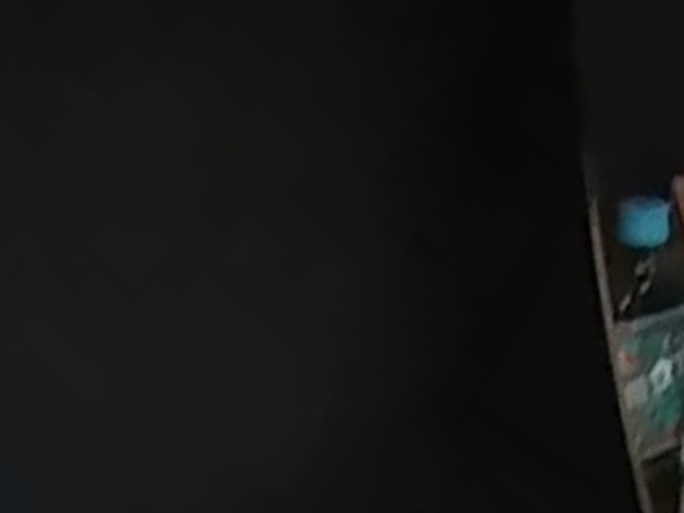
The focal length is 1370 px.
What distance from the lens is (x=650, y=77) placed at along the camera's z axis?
772 millimetres

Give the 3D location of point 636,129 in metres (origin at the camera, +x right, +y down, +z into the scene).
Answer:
(0.175, -0.076, 0.810)

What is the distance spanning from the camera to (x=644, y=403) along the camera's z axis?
2.311 ft

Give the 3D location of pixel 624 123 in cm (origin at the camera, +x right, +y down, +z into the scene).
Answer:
(16.9, -8.0, 81.3)

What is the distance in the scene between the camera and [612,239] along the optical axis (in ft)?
2.281

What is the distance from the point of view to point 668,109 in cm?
78.1

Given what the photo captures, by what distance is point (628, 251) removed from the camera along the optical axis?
2.286 ft

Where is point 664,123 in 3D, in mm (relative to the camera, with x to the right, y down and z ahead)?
(188, -78, 793)

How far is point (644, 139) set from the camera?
814 mm

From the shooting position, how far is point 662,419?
0.708 metres

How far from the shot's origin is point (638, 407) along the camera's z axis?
704mm

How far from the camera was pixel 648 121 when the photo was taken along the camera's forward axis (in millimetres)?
799
